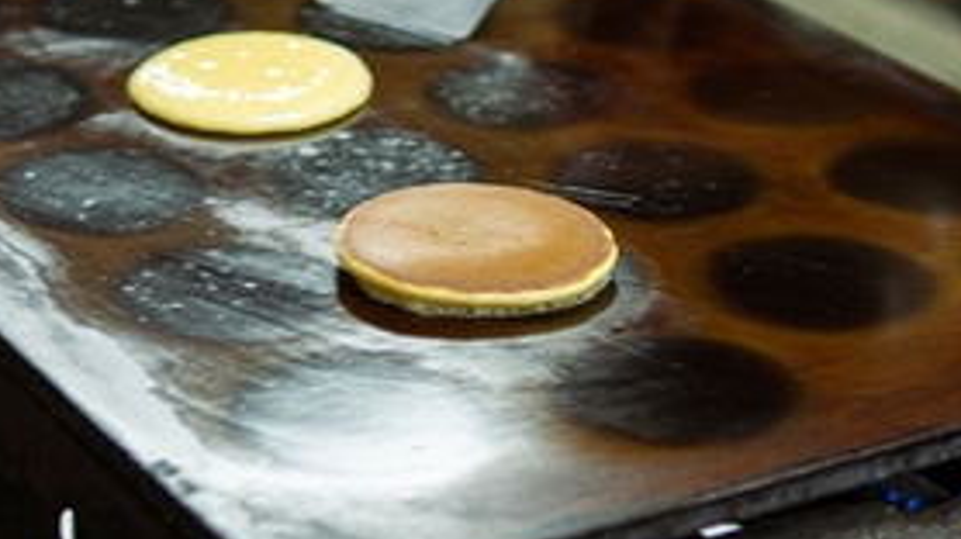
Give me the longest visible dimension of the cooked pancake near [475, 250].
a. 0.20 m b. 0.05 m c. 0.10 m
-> c
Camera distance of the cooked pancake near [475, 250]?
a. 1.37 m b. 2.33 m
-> a
